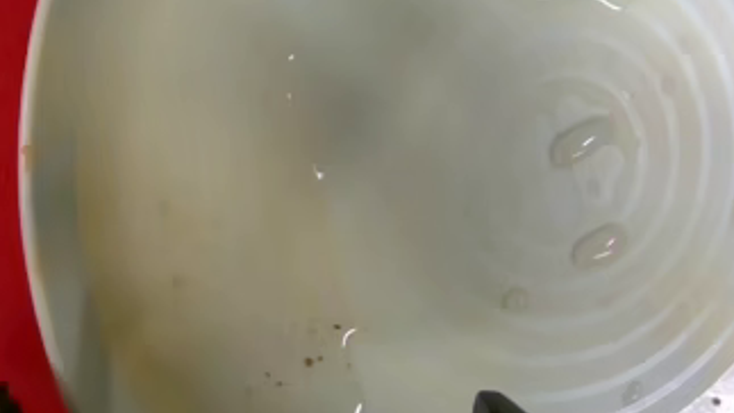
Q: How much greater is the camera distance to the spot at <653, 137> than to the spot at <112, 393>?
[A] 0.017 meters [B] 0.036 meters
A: B
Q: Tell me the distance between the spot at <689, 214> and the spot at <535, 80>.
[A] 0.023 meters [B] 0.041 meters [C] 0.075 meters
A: B
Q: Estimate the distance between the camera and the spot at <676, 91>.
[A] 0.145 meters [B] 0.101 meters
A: A
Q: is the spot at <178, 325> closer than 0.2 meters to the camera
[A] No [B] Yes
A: B
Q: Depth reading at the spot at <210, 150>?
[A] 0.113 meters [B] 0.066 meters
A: A
